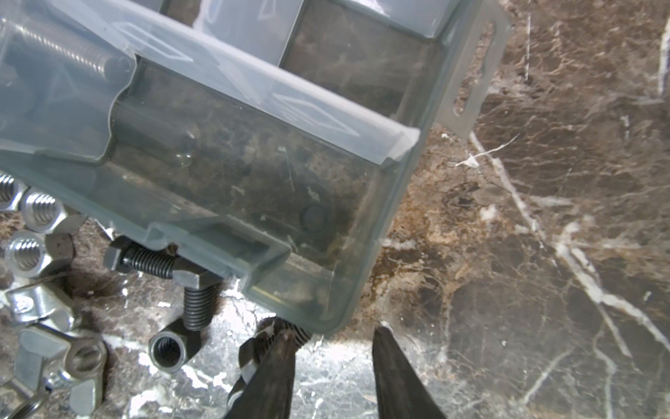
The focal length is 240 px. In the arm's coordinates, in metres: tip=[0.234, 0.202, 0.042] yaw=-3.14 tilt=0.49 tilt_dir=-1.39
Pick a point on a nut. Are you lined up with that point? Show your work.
Nut: at (64, 223)
Spot straight below the gripper: (338, 308)
Offset right in the picture ≈ -0.146 m
Offset up in the picture ≈ 0.043 m
Picture right, in the arm's axes = (cos(yaw), sin(yaw)) = (cos(-3.14), sin(-3.14)) = (-1.000, -0.002)
Picture up, in the arm's axes = (-sin(yaw), cos(yaw)) = (0.002, -1.000)
Move = offset right × picture right + offset up × picture up = -0.146 × (-1.000, -0.002) + 0.043 × (0.002, -1.000) = (0.146, -0.043) m
Goal = tip + move = (0.234, 0.202) + (0.146, -0.043) = (0.380, 0.159) m
Length of the move = √(0.146² + (-0.043)²) = 0.152 m
Lined up (within 0.02 m)? 0.152 ≥ 0.02, so no
